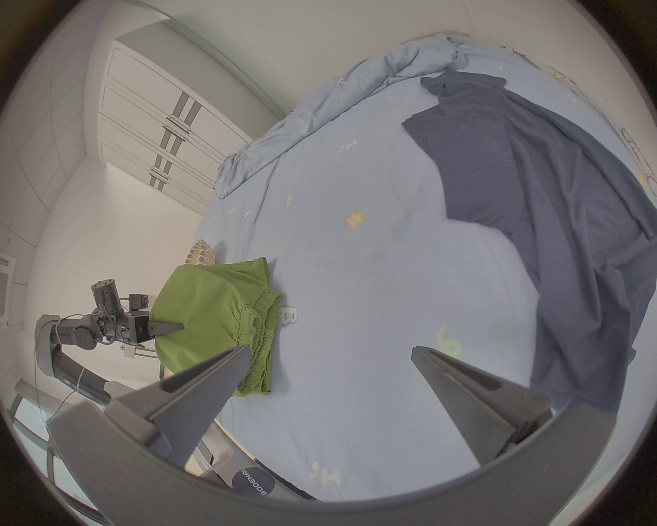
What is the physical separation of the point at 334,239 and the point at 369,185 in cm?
12.0

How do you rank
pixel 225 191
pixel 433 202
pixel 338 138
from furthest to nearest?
pixel 225 191 > pixel 338 138 > pixel 433 202

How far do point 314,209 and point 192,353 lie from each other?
348 mm

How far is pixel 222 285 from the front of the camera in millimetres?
282

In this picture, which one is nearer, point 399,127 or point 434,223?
point 434,223

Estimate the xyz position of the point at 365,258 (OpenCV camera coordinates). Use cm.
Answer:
(5.3, -0.7, 25.2)

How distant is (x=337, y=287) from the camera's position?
10.23 inches

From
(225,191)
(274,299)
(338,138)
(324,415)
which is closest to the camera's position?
(324,415)

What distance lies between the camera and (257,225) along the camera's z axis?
0.495 m

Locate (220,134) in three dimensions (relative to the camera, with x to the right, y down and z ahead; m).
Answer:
(-0.819, -0.976, 1.033)

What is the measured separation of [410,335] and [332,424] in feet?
0.504

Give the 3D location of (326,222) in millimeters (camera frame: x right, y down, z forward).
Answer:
(-4, -77, 328)

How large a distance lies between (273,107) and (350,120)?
1361 millimetres

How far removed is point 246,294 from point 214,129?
57.21 inches

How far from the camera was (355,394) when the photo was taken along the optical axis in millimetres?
184

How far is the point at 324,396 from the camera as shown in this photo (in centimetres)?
20.4

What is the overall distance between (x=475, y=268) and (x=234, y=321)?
347 millimetres

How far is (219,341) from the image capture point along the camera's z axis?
9.99 inches

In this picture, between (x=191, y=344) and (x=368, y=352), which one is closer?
(x=368, y=352)

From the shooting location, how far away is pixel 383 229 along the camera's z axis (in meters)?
0.252

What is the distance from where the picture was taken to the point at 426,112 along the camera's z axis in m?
0.278

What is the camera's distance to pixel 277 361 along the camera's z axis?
0.269 m

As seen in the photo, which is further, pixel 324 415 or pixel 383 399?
pixel 324 415
